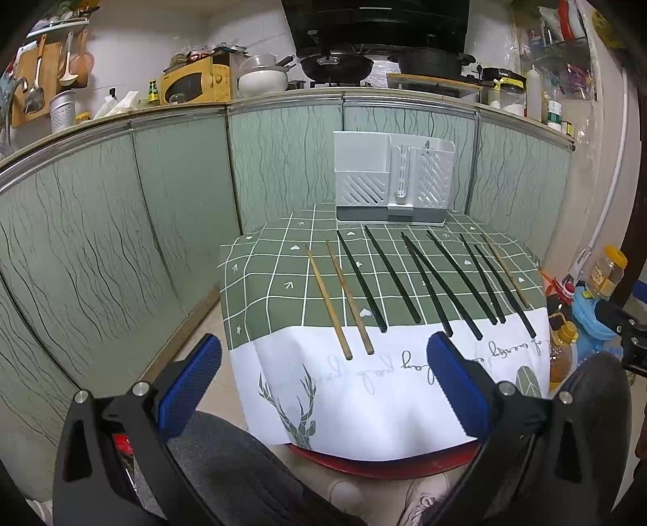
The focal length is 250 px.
please estimate depth for point (377,277)
(in inches) Reply in plain English.
Answer:
From where the picture was taken, point (377,277) is about 13.6 inches away.
From the camera, how far is point (131,218), in inches? Reply in plain English.
Answer:
Point (131,218) lies at roughly 19.5 inches from the camera.
How far away does point (477,164) sit from the point where this was shot, in inches? Reply in plain English.
Answer:
In this image, the depth of point (477,164) is roughly 25.7 inches.
